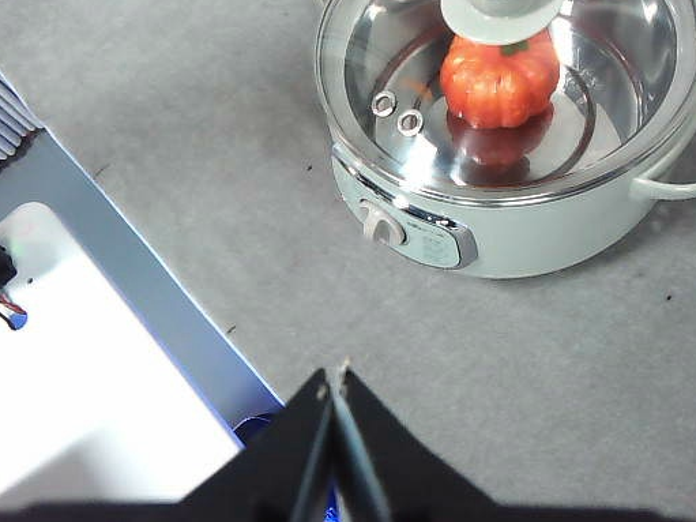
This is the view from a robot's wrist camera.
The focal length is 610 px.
> distance from camera to point (383,151)? Say it as you would aloud.
Thirty-nine centimetres
> distance from camera to point (266,293)? Say it as you would aloud.
Fifty-one centimetres
> distance from camera to point (127,112)? Say it as you would aloud.
Sixty-one centimetres
